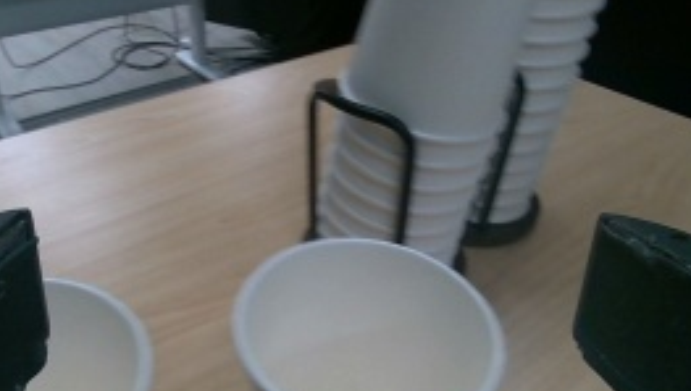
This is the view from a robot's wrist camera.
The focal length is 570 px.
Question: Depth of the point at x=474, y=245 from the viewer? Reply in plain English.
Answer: Approximately 16.1 in.

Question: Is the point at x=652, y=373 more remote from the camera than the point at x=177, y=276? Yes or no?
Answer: No.

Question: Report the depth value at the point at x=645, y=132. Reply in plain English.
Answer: The camera is 23.3 in from the point at x=645, y=132.

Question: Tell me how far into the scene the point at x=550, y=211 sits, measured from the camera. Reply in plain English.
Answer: The depth is 18.1 in.

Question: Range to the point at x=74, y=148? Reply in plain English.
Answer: Looks like 18.2 in.

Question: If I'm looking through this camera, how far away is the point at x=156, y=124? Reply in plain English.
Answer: Looks like 20.0 in.

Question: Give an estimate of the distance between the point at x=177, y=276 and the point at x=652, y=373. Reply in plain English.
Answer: About 12.2 in apart.

